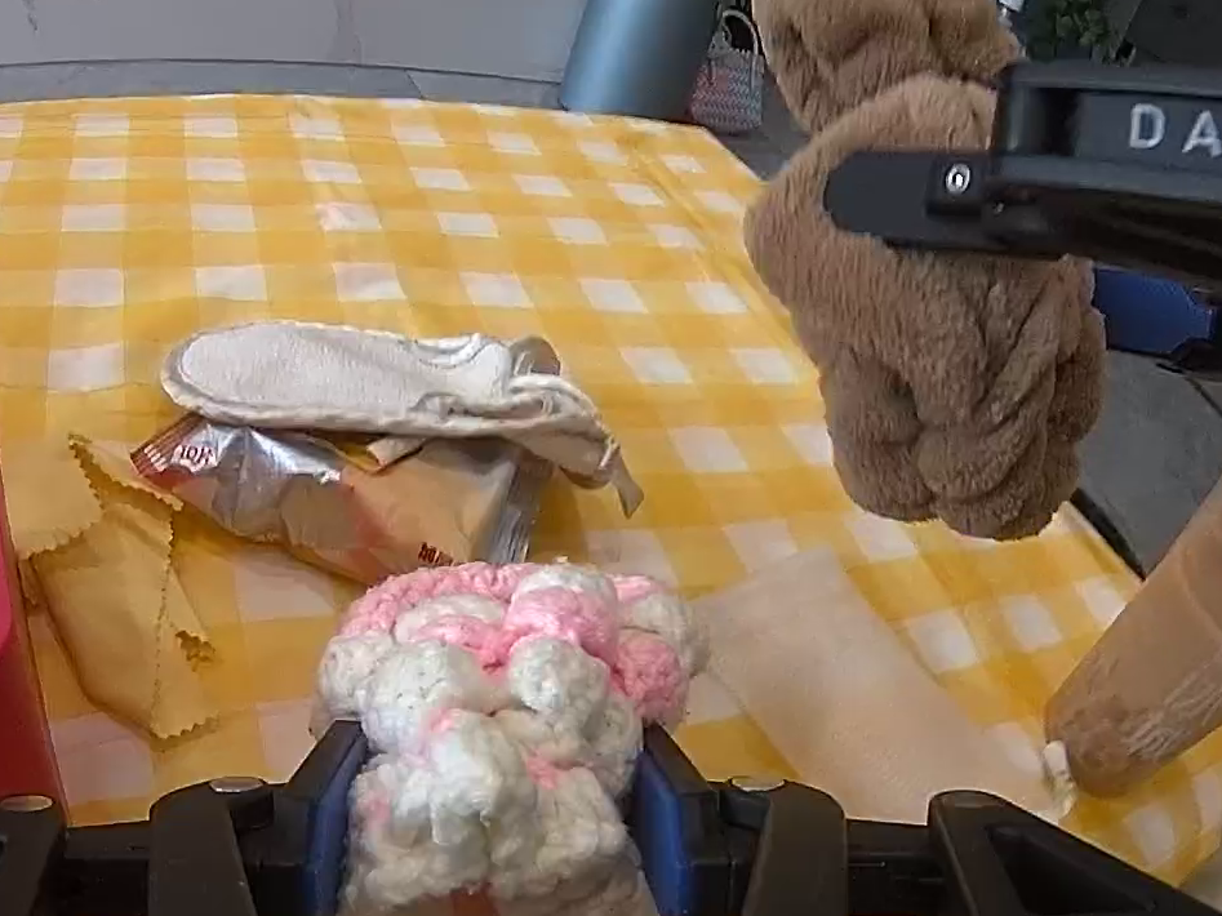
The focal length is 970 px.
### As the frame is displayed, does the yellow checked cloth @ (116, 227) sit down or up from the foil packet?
Up.

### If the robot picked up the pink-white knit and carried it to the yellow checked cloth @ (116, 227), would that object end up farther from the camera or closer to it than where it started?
Farther.

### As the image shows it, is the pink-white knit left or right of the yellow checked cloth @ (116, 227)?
Right.

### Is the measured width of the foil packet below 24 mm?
No.

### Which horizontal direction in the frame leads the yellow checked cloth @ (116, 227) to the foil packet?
Right.

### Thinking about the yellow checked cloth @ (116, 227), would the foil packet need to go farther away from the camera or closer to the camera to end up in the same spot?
Farther.

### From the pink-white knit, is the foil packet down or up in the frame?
Up.

